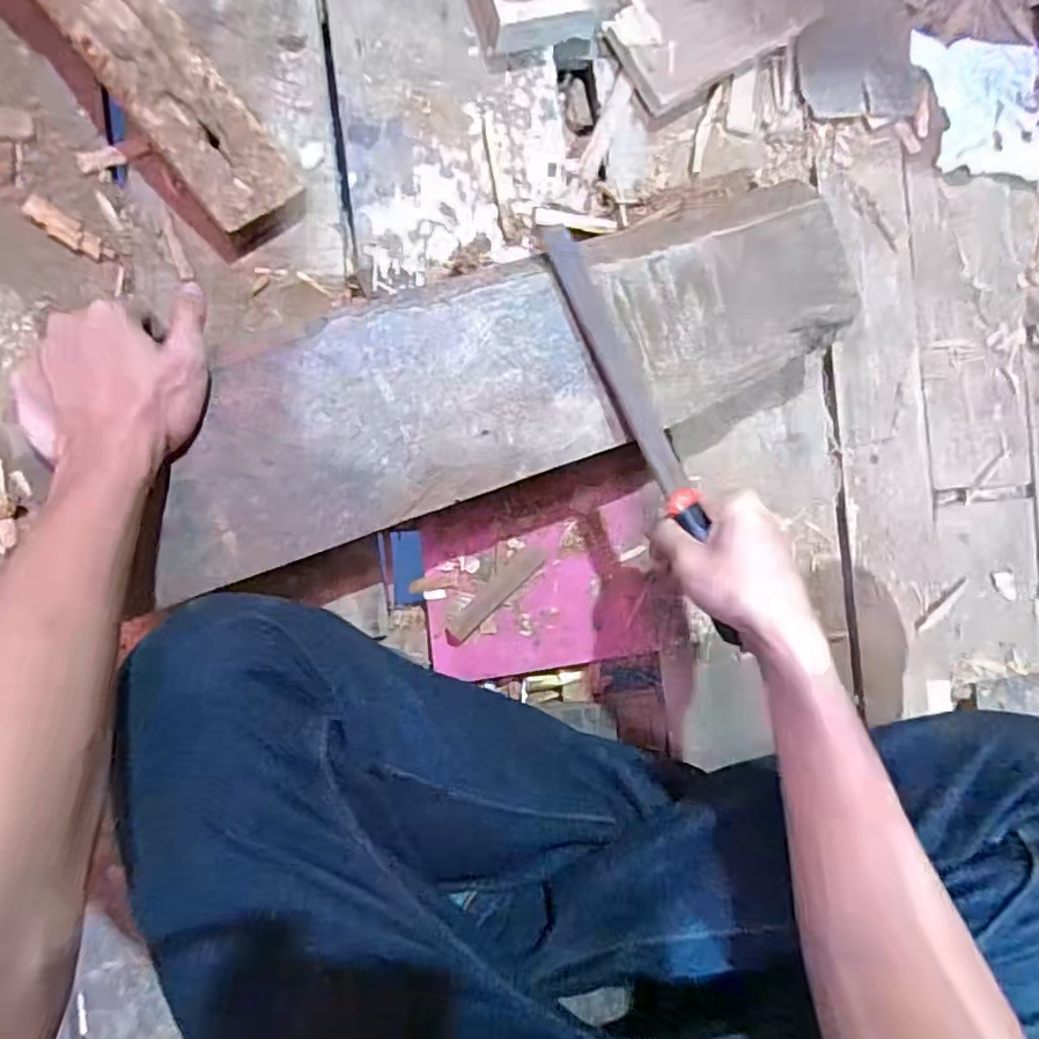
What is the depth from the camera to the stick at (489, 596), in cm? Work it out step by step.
Edge pixels: (448, 641), (541, 548)
Actual size parallel to the image plane ≈ 10.5 cm
Size in the image = √((541 - 448)² + (641 - 548)²) = 132 px
Focal length ≈ 660 px
Depth = focal length × actual size / size in the image = 660 × 10.5 / 132 = 52.5 cm
